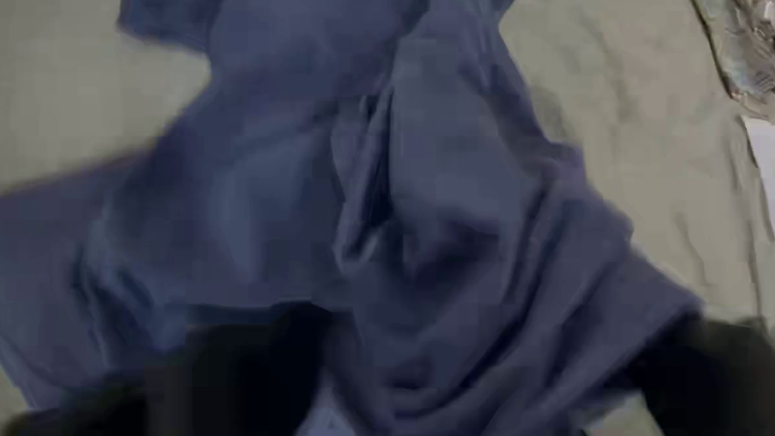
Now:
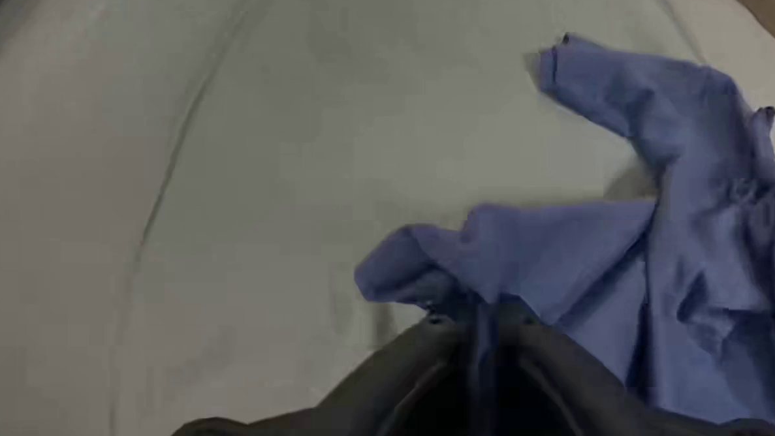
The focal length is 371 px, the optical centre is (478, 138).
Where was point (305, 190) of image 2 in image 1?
out of view
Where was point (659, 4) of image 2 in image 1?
out of view
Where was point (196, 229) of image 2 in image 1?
out of view
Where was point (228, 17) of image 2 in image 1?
out of view
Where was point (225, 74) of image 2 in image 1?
out of view
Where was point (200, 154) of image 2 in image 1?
out of view
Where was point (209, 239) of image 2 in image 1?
out of view
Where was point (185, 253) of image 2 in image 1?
out of view
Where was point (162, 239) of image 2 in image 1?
out of view
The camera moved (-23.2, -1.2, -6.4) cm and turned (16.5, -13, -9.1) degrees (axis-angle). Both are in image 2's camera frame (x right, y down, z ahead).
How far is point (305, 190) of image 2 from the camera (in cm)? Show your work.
In image 1: out of view, so can't triangulate
Depth ≈ 19.6 cm
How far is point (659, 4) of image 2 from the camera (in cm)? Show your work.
In image 1: out of view, so can't triangulate
Depth ≈ 48.7 cm
